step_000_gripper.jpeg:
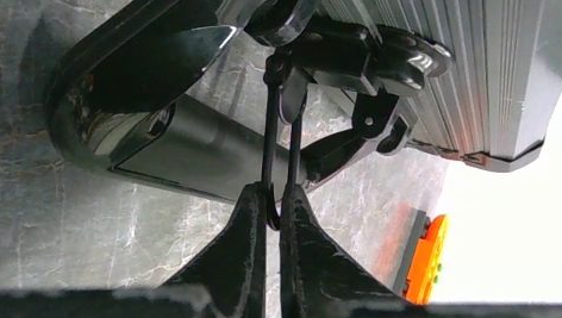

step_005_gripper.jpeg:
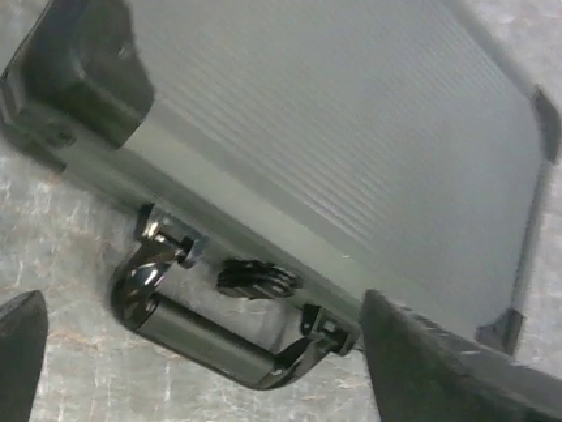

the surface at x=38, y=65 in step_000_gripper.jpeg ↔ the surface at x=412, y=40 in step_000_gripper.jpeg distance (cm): 8.6
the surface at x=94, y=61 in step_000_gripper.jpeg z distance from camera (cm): 9.4
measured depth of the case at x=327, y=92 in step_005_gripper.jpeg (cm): 28.4
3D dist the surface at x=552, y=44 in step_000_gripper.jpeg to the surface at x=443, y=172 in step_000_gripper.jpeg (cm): 62.0
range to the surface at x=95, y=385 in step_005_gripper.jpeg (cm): 29.2
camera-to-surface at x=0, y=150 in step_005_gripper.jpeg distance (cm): 27.3
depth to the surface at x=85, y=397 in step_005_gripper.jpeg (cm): 28.8
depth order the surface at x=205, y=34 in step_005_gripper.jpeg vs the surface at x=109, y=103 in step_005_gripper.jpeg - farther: surface at x=205, y=34 in step_005_gripper.jpeg
